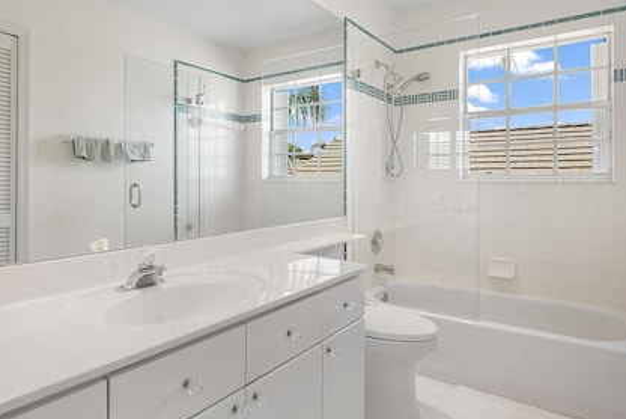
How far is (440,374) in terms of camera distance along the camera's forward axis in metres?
2.54

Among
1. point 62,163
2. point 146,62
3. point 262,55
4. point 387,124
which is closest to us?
point 62,163

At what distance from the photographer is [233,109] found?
1.89 meters

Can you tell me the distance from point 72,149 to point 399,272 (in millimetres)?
2399

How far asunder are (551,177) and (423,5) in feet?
5.26

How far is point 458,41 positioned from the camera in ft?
9.53

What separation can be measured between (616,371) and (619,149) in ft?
4.44

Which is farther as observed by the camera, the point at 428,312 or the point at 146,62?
the point at 428,312

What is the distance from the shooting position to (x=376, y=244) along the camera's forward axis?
2943 millimetres

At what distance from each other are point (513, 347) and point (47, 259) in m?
2.25

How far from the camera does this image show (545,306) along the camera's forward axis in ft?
9.06

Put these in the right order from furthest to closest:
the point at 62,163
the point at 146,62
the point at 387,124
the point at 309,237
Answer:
the point at 387,124 > the point at 309,237 > the point at 146,62 > the point at 62,163

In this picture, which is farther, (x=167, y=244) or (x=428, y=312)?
(x=428, y=312)

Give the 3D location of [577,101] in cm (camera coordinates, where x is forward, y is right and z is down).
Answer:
(270, 176, -72)

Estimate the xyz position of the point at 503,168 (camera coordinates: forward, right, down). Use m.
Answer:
(2.93, 1.36, -0.30)

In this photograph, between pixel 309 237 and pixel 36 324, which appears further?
pixel 309 237

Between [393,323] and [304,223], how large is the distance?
0.71 metres

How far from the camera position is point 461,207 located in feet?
8.93

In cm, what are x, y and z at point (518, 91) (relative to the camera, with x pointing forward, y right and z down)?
(284, 144, -83)

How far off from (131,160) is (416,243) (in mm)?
2095

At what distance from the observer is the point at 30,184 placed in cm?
118

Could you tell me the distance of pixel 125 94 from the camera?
1.40m

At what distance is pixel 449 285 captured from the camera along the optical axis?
2887mm
